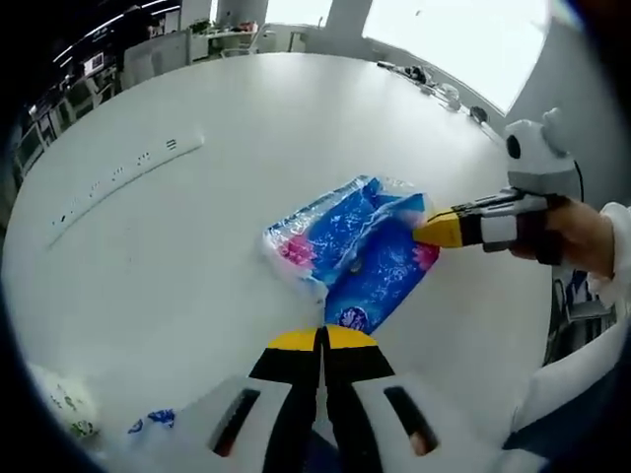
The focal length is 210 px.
Q: How far away from the viewer does the spot at x=455, y=322 sit? In m, please.
A: 0.150 m
Q: How far is the spot at x=324, y=235 from me, looking through this camera? In m, please.
A: 0.163 m
Q: What distance is the spot at x=311, y=121 from the camera at? In m, please.
A: 0.269 m
